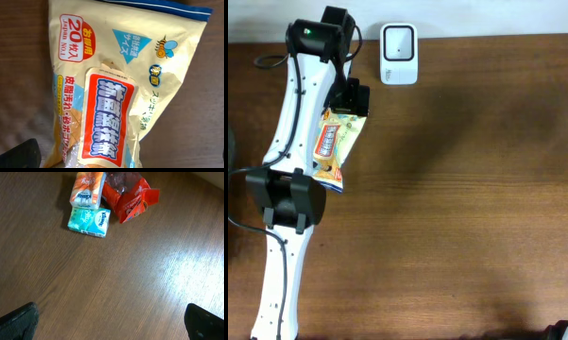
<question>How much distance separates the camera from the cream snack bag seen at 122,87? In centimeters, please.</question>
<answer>about 15.4 cm</answer>
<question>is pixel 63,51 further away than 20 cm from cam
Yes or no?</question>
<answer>no</answer>
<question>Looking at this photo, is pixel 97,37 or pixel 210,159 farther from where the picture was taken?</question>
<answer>pixel 210,159</answer>
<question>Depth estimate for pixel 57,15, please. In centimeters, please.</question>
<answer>about 16.1 cm</answer>
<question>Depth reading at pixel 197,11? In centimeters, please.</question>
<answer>about 13.5 cm</answer>
